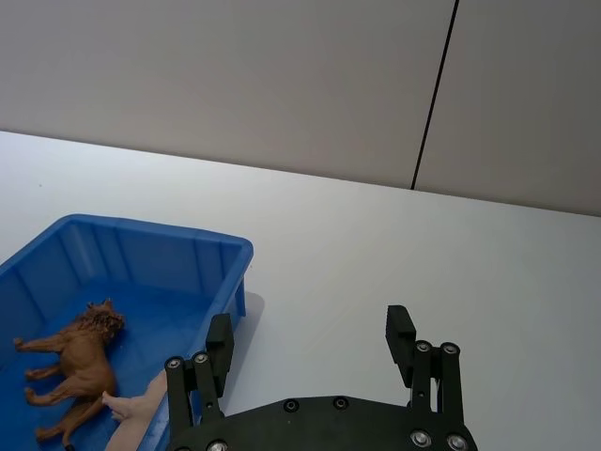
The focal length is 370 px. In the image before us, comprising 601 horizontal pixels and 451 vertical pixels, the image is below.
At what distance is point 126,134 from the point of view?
1.939ft

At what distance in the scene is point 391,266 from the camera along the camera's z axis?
397mm

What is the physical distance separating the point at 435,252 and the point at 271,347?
0.716ft

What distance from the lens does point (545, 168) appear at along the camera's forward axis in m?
0.47

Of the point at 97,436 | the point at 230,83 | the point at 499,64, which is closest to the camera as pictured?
the point at 97,436

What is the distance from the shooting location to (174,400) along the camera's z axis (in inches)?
5.13

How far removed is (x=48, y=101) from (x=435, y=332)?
2.121 feet

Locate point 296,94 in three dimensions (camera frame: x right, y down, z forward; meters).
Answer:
(-0.004, -0.178, 0.500)

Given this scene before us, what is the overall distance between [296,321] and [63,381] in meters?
0.19

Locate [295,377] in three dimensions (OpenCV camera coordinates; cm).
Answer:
(-0.3, 11.9, 29.0)

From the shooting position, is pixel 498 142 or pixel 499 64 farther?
pixel 498 142

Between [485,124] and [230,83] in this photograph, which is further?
[230,83]

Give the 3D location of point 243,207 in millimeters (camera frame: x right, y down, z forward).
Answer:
(-72, -24, 477)

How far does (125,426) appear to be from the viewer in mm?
224

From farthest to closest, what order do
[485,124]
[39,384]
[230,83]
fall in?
[230,83], [485,124], [39,384]

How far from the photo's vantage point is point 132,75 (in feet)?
1.74

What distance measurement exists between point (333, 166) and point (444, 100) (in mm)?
172

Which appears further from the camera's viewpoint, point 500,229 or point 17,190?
point 17,190

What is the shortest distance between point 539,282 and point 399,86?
0.908ft

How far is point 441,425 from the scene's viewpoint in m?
0.10

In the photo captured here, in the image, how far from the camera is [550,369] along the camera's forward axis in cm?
30.0

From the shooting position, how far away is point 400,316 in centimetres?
16.4

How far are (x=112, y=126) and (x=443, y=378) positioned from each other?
609 mm
